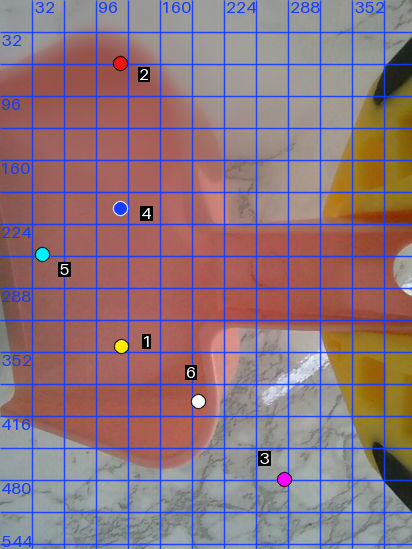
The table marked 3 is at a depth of 6.5 inches.
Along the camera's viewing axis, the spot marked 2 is 3.9 inches out.
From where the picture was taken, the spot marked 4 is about 5.5 inches away.
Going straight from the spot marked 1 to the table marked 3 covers 4.1 inches.
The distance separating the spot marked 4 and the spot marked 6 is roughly 3.3 inches.
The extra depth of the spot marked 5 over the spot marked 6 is 0.8 inches.
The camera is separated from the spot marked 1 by 5.8 inches.
